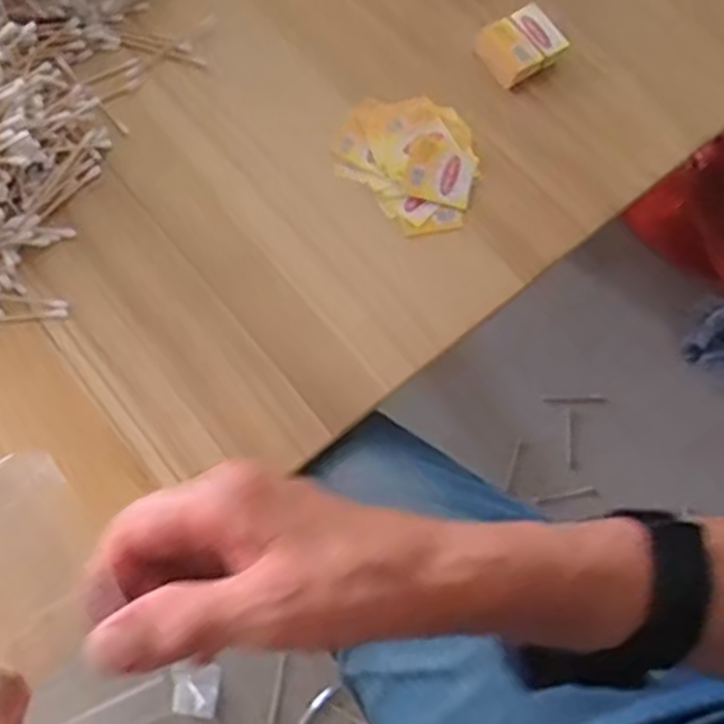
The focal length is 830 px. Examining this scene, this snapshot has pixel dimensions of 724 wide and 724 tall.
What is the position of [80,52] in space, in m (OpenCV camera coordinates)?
(-0.185, -0.204, 0.528)

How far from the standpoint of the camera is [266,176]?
52.2 centimetres

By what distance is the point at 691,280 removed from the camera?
1.112 m

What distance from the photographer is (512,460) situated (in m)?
1.026

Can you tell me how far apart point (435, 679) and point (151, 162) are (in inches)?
13.69

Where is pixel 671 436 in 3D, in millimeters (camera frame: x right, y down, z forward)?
(380, 92, 1055)

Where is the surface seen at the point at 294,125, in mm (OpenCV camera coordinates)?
(-45, -154, 533)

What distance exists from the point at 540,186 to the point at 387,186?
3.90 inches

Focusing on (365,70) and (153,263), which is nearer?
(153,263)

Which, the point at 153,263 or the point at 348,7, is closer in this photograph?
the point at 153,263

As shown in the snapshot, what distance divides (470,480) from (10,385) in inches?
10.69

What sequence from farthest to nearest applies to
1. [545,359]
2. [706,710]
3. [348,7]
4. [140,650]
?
[545,359] → [348,7] → [706,710] → [140,650]

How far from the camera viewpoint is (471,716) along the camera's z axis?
419mm

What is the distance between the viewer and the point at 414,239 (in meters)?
0.519

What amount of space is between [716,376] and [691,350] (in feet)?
0.151

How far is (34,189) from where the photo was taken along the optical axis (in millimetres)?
489

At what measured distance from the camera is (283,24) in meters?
0.552

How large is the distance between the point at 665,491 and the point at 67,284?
0.819 meters

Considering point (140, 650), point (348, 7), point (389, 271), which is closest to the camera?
point (140, 650)

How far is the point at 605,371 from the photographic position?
3.423 ft

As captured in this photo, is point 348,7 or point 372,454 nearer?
point 372,454

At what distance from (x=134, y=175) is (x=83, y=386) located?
141mm

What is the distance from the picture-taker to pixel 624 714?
1.342 feet
